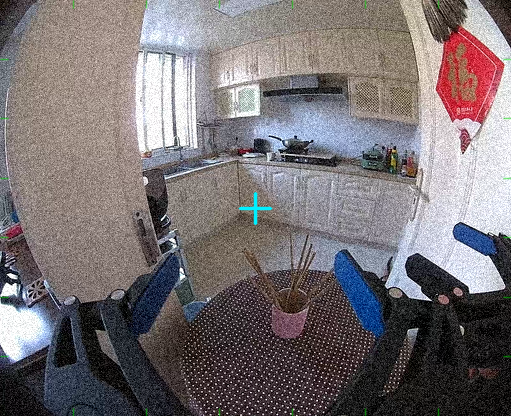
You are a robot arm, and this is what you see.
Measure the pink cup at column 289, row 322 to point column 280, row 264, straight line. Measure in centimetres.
133
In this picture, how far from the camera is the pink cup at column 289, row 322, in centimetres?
34
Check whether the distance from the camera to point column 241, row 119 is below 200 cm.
no
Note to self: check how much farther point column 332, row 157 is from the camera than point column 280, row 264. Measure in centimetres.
28
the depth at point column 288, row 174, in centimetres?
200
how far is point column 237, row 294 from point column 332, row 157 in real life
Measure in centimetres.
176
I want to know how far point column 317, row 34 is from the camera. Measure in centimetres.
143
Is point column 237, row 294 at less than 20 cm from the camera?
no
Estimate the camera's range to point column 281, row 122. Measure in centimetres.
236
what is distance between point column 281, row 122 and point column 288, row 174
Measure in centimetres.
79
